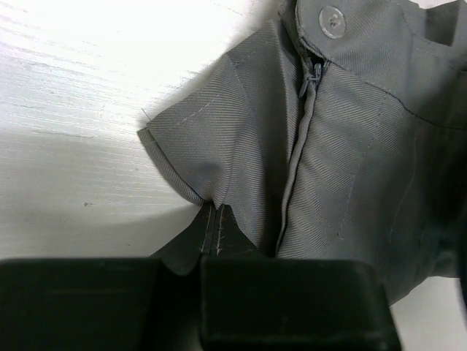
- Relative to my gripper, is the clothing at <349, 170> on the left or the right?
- right
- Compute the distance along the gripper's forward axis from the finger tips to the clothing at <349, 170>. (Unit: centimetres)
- 3.0 centimetres
